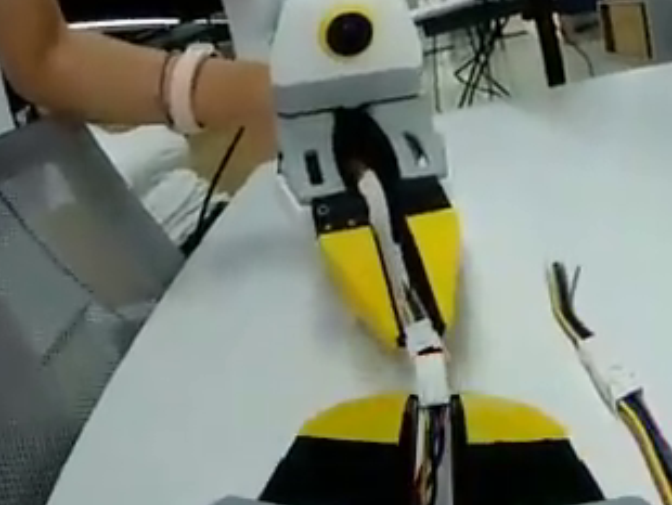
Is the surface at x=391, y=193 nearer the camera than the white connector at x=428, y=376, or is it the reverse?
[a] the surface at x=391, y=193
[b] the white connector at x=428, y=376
[b]
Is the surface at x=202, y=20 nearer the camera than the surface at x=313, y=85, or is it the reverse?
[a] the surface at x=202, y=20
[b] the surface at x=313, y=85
[b]
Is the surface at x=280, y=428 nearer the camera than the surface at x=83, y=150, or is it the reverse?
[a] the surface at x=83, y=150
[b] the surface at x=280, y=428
[b]
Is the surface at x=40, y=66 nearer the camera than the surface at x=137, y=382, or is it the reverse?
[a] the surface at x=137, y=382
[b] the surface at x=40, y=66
[a]
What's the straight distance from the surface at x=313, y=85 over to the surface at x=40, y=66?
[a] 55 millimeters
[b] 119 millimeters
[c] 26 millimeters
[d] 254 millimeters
[d]
